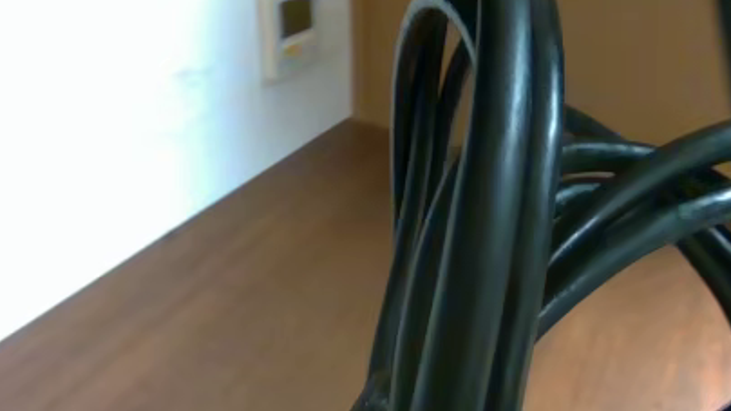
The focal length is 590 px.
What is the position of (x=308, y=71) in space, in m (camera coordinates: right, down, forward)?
(-0.087, -0.212, 0.947)

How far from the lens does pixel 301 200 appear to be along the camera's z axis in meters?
0.856

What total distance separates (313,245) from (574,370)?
13.86 inches

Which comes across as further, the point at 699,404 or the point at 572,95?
the point at 572,95

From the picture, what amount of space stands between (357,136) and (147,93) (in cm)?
41.2

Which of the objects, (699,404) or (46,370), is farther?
(46,370)

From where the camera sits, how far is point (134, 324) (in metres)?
0.644

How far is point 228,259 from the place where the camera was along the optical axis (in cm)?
73.6

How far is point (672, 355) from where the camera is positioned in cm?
59.0

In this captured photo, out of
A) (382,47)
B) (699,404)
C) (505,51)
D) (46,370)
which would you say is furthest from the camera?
(382,47)

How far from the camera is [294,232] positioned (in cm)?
78.5

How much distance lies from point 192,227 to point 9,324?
0.227 m

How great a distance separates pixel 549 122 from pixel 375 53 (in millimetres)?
996

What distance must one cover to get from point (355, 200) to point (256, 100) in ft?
0.651

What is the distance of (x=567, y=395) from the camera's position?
0.550 m

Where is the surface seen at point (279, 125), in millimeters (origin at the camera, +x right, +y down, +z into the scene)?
(-127, -122, 921)

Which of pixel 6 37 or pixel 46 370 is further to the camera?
pixel 46 370

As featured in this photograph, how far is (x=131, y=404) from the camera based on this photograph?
1.825ft

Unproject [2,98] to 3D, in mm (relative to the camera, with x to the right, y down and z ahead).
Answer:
(-316, -94, 562)

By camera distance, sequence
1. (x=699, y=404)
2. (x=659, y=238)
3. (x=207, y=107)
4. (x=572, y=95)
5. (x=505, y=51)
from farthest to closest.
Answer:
(x=572, y=95), (x=207, y=107), (x=699, y=404), (x=659, y=238), (x=505, y=51)

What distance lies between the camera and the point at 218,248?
29.69 inches

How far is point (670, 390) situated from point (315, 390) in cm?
35.0

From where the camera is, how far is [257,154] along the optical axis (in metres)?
0.898
